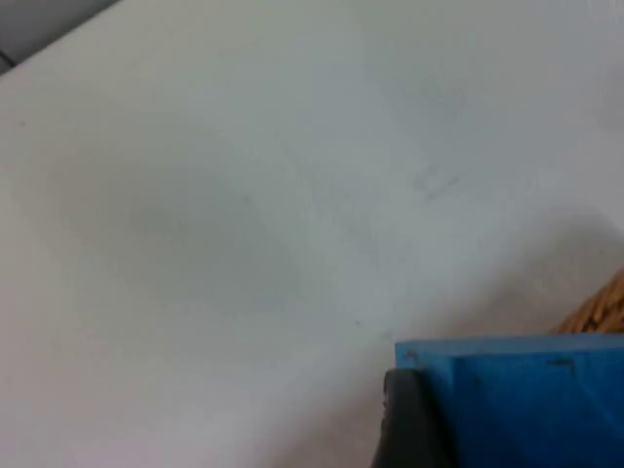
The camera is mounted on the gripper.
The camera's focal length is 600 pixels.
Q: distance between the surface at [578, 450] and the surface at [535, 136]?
approx. 27.9 centimeters
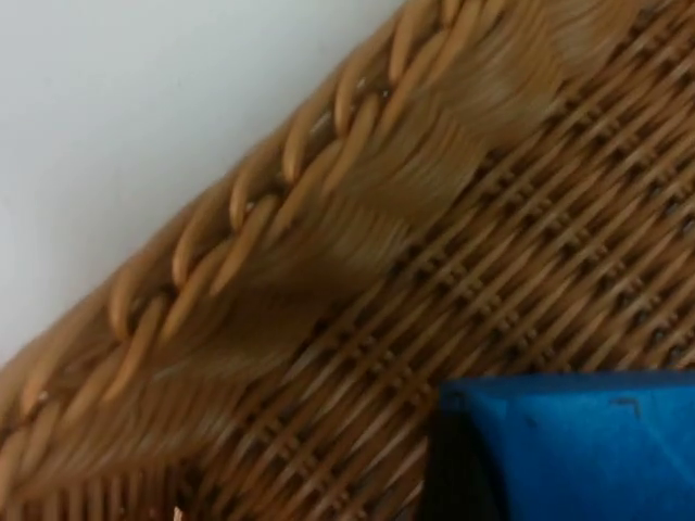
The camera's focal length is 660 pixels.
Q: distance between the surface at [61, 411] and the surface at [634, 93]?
approx. 13.4 centimeters
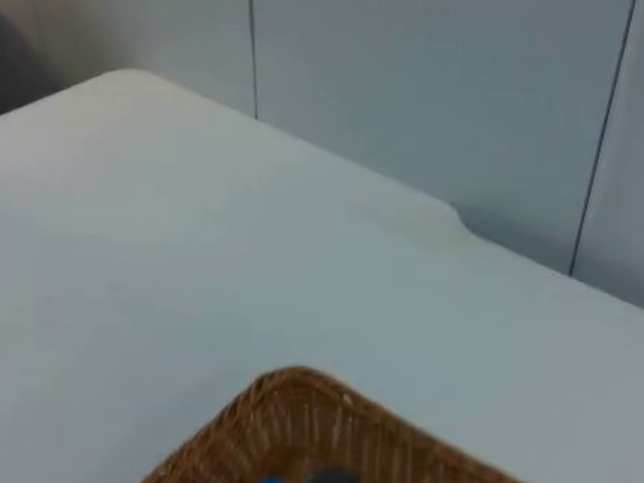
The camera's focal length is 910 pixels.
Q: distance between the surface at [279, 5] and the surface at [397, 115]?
approx. 16.7 centimeters
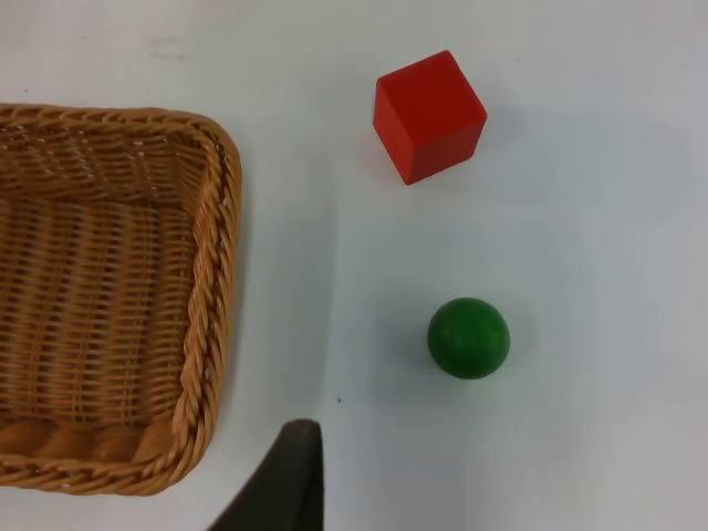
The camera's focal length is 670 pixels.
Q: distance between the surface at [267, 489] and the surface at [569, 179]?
approx. 37.9 centimeters
